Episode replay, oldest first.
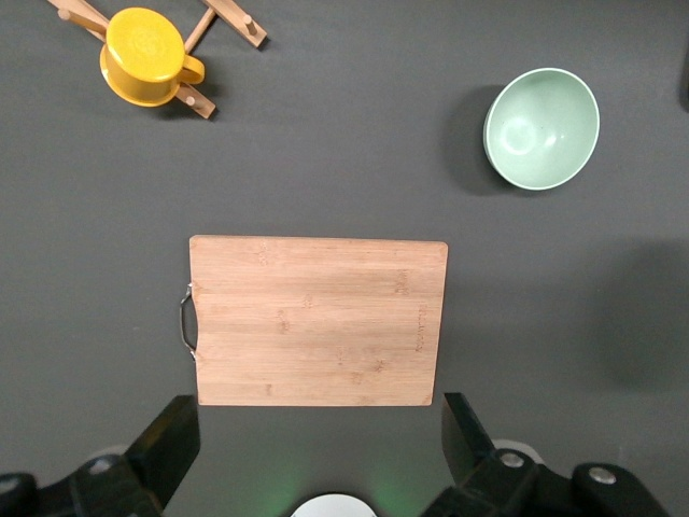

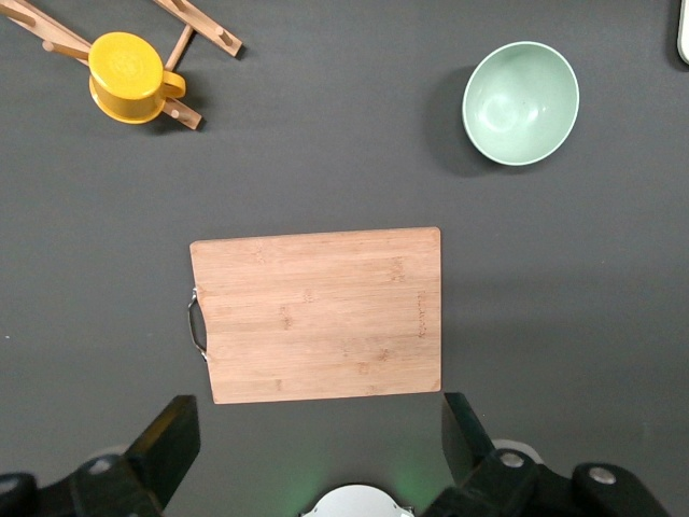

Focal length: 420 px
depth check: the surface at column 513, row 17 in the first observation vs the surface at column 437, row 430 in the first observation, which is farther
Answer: the surface at column 437, row 430 in the first observation
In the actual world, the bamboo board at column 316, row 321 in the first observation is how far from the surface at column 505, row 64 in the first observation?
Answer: 402 mm
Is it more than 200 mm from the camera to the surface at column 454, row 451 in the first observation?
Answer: no
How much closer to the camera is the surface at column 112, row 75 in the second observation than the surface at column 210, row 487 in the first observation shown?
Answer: 216 mm
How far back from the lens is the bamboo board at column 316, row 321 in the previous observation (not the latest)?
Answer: 559 mm
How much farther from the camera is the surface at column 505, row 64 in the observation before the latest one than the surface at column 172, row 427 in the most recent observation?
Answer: 381 mm
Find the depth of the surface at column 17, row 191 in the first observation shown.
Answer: 504 mm
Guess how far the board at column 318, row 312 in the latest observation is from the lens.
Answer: 573 mm
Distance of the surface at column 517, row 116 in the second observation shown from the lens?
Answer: 519 mm
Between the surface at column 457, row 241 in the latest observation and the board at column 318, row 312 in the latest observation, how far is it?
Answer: 213 mm
